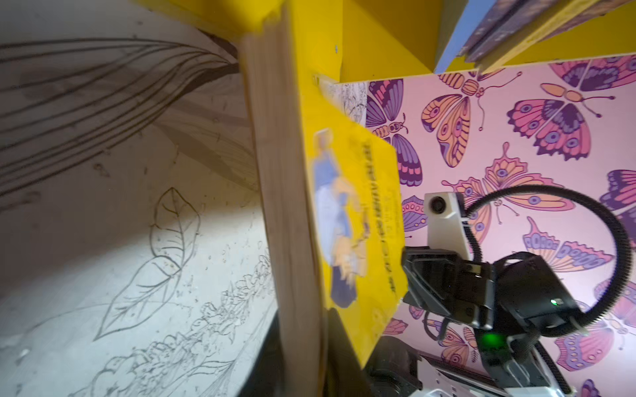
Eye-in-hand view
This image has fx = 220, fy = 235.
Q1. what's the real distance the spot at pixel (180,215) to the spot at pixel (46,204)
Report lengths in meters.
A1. ~0.051 metres

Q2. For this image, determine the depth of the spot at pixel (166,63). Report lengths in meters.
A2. ~0.109 metres

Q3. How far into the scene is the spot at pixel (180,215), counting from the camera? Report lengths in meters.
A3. ~0.122 metres

